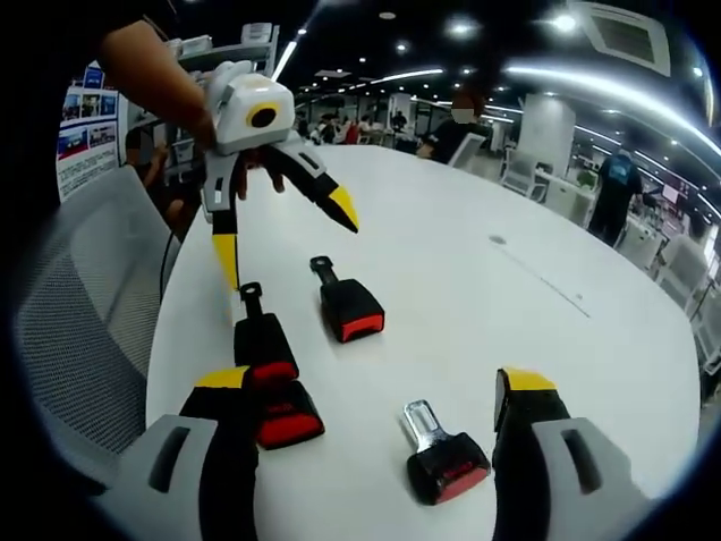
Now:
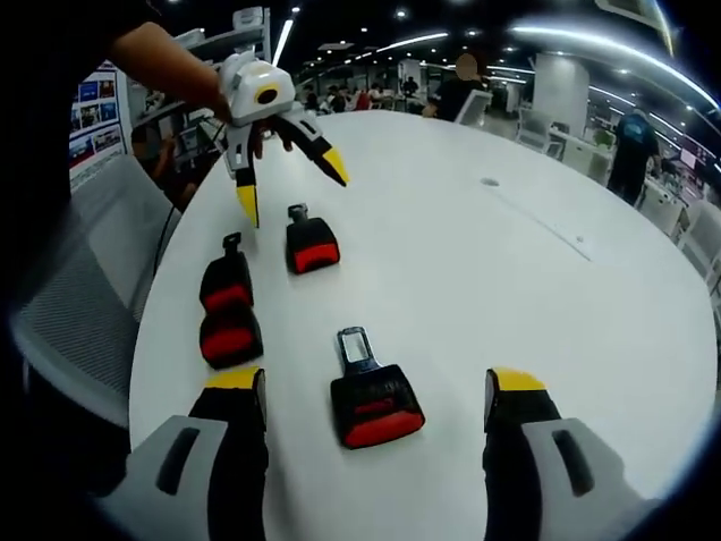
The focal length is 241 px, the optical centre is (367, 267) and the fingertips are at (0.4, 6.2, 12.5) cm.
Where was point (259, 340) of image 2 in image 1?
[318, 421]
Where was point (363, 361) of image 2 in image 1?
[433, 431]
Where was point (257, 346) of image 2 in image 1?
[319, 428]
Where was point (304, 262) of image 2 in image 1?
[350, 332]
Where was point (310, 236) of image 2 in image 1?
[351, 302]
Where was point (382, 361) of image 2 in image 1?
[449, 430]
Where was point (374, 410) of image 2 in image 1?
[457, 472]
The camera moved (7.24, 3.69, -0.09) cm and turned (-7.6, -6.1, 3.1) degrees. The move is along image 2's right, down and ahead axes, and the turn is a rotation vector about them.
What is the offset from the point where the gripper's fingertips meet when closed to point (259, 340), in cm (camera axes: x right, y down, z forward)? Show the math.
Same point in image 1: (318, 421)
Lens distortion: too large to triangulate
Estimated depth ≈ 16.5 cm
Right of the camera ≈ -8.3 cm
Down from the camera ≈ 5.6 cm
From the fingertips = (right, down, depth) − fingertips = (-8.3, 5.6, 16.5) − (0.4, 6.2, 12.5) = (-8.7, -0.6, 4.0) cm
Is that point where the fingertips would close? no
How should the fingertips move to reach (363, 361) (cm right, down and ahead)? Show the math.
Same point in image 1: (433, 431)
Lens distortion: too large to triangulate
Estimated depth ≈ 15.2 cm
Right of the camera ≈ -0.3 cm
Down from the camera ≈ 6.3 cm
From the fingertips = (right, down, depth) − fingertips = (-0.3, 6.3, 15.2) − (0.4, 6.2, 12.5) = (-0.7, 0.1, 2.7) cm
Is that point where the fingertips would close? no
